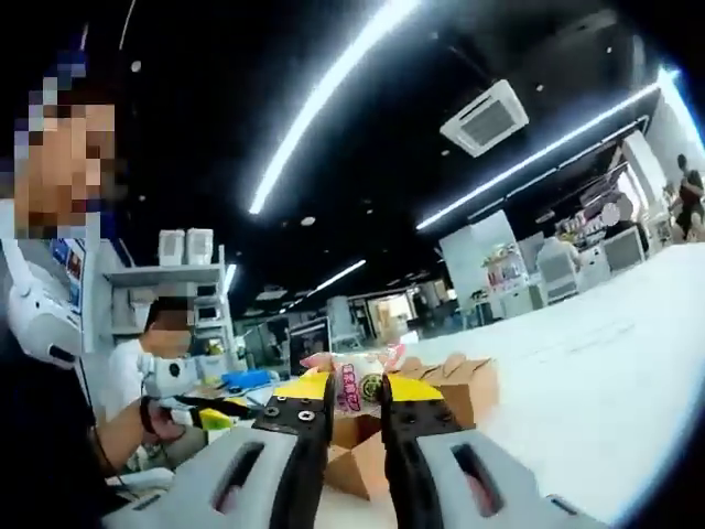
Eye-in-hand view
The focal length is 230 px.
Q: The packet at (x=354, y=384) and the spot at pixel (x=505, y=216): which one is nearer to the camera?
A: Of the packet at (x=354, y=384) and the spot at pixel (x=505, y=216), the lower depth value goes to the packet at (x=354, y=384).
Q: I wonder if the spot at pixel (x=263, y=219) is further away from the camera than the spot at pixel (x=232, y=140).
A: Yes
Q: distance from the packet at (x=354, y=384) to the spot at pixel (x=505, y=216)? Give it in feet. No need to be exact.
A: The estimated distance from the spot at pixel (x=505, y=216) to the packet at (x=354, y=384) is 14 ft.
